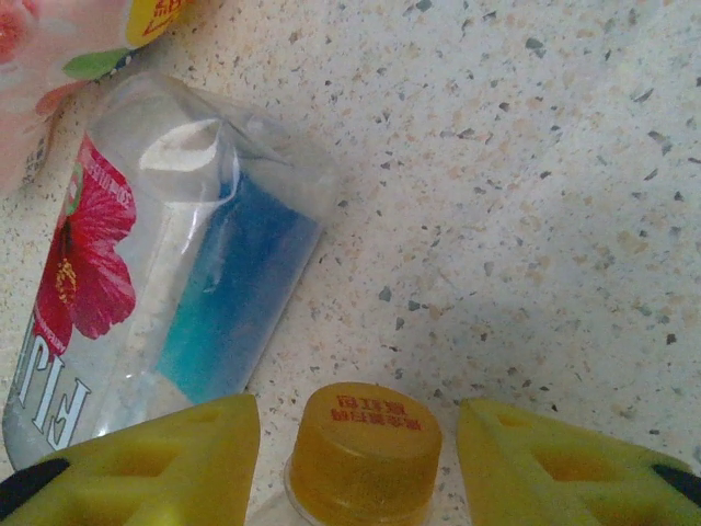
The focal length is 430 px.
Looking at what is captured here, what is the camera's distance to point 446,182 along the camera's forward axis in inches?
4.38

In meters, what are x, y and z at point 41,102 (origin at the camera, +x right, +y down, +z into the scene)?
(-0.112, -0.058, 0.153)

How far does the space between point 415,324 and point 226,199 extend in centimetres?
6.0

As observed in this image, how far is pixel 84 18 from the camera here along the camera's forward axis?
4.75 inches

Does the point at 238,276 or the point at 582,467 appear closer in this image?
the point at 582,467

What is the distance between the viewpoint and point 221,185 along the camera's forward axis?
88 mm

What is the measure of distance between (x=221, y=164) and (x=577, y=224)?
0.261 feet

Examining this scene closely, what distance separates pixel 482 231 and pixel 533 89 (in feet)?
0.116

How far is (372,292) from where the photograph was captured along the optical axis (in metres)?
0.123

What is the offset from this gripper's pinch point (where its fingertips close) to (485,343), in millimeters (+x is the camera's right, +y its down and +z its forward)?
(33, -14, 15)

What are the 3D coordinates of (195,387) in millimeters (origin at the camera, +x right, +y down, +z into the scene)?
(-42, 34, 116)

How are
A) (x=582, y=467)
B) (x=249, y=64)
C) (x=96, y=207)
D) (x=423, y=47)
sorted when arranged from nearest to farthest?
1. (x=582, y=467)
2. (x=96, y=207)
3. (x=423, y=47)
4. (x=249, y=64)

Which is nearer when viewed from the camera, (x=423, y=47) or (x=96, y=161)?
(x=96, y=161)

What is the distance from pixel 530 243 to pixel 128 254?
3.59 inches

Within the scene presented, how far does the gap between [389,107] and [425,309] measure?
5.6 cm

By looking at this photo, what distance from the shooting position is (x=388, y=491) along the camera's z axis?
7.7 cm

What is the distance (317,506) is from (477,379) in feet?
0.171

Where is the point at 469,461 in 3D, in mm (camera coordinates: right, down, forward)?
(24, 40, 85)

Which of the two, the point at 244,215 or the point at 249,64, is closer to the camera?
the point at 244,215

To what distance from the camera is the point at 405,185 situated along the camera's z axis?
0.117 metres

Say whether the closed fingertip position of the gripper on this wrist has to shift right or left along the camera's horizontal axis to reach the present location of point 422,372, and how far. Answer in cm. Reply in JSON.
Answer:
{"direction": "right", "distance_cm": 1.9}

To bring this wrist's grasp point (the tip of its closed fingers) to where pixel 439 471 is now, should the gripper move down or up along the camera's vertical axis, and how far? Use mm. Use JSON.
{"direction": "down", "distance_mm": 23}

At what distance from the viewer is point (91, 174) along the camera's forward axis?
0.093m

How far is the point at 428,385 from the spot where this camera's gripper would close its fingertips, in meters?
0.031

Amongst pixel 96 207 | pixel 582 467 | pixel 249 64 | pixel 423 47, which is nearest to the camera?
pixel 582 467

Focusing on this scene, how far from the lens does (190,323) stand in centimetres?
10.2

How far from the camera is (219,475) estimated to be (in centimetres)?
7.0
